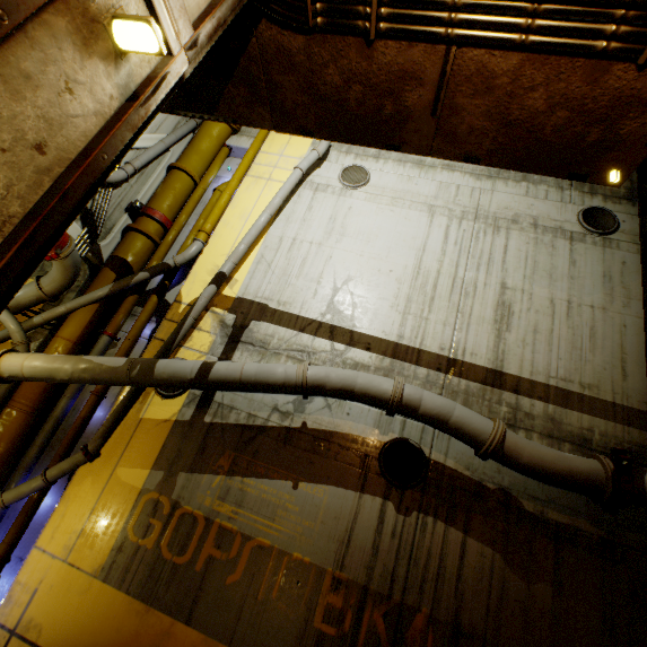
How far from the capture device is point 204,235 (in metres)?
8.33

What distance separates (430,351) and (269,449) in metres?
3.61

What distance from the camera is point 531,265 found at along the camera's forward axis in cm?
794

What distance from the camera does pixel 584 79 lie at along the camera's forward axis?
3.14 metres

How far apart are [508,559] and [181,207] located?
10.2 meters

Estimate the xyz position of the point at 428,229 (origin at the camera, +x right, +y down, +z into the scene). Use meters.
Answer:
(2.45, -2.21, 8.49)

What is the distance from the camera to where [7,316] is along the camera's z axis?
7.18 metres

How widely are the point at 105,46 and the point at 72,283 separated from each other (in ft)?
26.0

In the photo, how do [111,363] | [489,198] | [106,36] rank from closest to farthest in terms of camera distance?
[106,36], [111,363], [489,198]

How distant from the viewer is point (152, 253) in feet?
29.8

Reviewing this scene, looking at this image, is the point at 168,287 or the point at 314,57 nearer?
the point at 314,57

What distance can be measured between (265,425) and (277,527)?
5.50 feet

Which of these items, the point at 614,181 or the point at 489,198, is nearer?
the point at 614,181

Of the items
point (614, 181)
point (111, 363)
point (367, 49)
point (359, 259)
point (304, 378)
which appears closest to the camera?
point (367, 49)

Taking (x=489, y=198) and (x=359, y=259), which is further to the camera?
(x=489, y=198)

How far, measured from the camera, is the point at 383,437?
21.6ft

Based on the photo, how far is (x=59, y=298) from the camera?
315 inches

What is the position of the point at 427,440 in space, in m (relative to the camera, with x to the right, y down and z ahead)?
(1.83, 2.07, 6.53)

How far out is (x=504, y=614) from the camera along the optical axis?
548 cm

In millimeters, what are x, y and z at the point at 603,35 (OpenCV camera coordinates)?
(2160, -2229, 2801)

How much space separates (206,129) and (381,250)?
19.8ft

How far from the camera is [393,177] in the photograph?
30.4 ft

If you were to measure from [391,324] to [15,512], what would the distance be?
8.11 m
